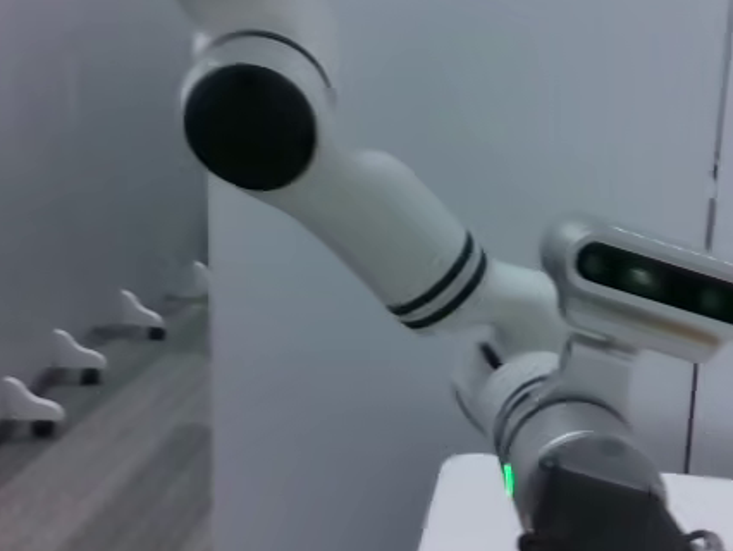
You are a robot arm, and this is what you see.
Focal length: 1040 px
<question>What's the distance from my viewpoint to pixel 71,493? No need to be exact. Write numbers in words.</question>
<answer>seven feet</answer>
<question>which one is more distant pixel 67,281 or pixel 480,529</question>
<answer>pixel 67,281</answer>
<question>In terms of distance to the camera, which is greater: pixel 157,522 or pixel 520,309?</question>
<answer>pixel 157,522</answer>
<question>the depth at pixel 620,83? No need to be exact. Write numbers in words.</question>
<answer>two feet</answer>
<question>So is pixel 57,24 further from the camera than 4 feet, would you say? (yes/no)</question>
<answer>yes</answer>
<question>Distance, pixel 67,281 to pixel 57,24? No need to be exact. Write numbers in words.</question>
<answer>two feet</answer>
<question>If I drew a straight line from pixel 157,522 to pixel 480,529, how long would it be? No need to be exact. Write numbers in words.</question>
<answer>five feet</answer>
